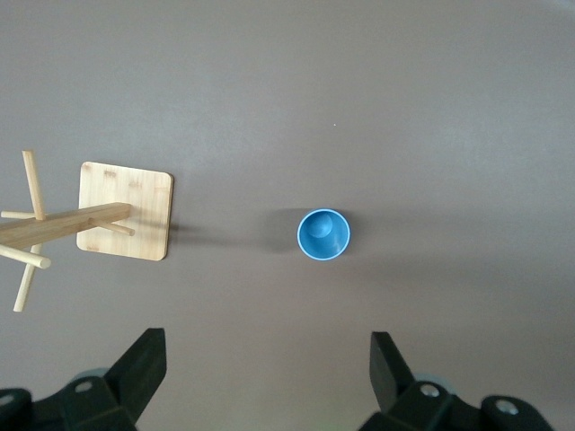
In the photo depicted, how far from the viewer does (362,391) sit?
2.215 feet

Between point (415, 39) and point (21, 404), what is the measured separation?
2.213ft

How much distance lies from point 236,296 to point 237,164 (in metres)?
0.244

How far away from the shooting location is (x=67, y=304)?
65.5 centimetres

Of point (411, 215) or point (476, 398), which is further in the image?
point (476, 398)

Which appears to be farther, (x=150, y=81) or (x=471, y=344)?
(x=471, y=344)

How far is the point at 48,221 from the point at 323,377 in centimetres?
53.4

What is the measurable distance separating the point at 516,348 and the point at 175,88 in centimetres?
79.5

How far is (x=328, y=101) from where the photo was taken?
604 millimetres

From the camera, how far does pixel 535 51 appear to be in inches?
23.29

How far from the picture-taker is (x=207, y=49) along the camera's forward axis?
59.4cm

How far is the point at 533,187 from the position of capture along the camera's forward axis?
62.2cm

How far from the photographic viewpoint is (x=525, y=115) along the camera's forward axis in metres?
0.606

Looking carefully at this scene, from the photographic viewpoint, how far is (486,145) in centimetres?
61.3

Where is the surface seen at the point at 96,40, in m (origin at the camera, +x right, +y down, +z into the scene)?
(-0.333, -0.307, 0.592)

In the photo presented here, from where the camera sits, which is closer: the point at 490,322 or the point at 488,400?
the point at 488,400

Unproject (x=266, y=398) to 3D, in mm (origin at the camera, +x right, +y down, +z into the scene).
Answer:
(-47, 350, 678)

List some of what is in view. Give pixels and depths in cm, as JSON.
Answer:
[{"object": "cup", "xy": [323, 234], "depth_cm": 62.0}]
